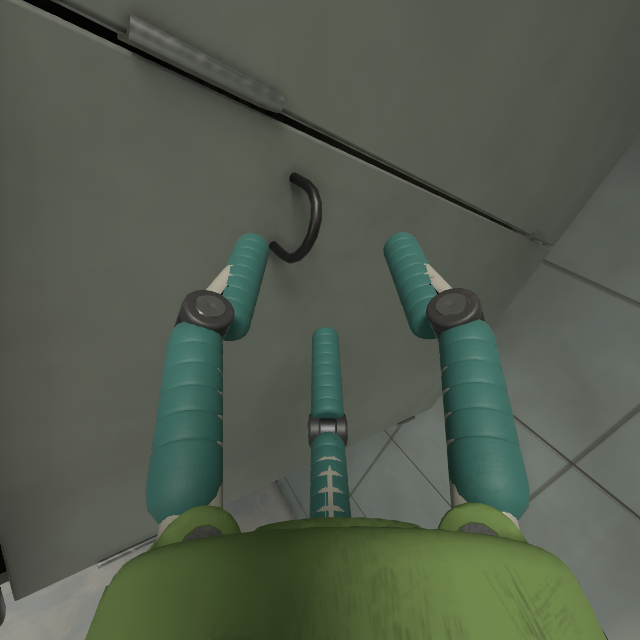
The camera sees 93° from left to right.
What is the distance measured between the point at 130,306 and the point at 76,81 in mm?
93

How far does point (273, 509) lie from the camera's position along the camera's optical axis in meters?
1.253

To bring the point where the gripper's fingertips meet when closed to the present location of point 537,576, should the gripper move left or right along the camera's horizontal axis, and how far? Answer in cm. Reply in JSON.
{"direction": "right", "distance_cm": 2.3}

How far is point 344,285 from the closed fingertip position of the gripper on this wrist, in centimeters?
12.0

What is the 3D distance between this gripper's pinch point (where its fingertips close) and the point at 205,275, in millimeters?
80

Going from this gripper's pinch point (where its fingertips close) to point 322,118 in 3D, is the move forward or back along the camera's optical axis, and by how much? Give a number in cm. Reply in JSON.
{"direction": "forward", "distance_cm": 2.7}

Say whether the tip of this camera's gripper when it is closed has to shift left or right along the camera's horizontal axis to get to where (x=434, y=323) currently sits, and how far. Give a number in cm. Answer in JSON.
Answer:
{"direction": "right", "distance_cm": 2.8}

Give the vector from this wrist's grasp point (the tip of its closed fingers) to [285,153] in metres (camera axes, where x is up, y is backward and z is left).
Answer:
(0.075, -0.027, 0.020)

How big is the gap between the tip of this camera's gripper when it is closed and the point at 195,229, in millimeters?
78

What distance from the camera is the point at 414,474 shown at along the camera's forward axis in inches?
32.55

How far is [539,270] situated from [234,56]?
2.186 feet

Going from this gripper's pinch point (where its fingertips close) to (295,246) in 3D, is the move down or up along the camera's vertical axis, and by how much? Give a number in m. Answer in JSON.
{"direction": "up", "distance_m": 0.037}

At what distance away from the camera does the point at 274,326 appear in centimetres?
22.8

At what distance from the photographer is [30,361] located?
0.145 metres

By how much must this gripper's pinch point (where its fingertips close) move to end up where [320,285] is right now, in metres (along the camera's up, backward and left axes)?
(0.016, -0.101, 0.002)

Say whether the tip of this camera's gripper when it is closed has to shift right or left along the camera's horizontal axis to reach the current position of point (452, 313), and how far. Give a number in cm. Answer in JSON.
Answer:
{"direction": "right", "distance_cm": 3.2}

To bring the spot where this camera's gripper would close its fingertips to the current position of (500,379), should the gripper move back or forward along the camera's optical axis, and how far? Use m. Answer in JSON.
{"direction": "back", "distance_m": 0.062}

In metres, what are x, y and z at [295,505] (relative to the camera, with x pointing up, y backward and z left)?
(-0.763, -1.251, 0.101)

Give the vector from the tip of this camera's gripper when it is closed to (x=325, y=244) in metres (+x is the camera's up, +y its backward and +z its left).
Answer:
(0.042, -0.079, -0.001)

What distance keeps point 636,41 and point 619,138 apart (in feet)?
0.484
